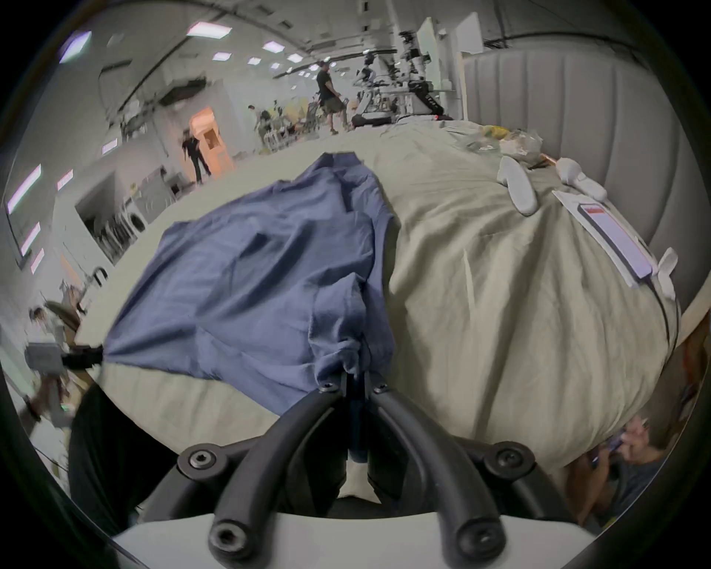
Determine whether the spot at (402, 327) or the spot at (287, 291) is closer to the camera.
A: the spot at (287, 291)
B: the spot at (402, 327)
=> B
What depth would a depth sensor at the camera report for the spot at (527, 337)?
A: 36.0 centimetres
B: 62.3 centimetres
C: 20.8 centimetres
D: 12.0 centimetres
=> D
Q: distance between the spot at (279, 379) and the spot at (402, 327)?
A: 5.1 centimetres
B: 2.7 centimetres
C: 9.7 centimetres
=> C
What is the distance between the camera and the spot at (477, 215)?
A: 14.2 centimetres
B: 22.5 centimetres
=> B
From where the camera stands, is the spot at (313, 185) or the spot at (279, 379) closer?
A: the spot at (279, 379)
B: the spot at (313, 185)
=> A
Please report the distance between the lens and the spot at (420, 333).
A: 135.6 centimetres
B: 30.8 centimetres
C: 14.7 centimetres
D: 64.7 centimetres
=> C
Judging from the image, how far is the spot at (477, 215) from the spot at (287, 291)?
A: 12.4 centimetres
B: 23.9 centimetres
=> B
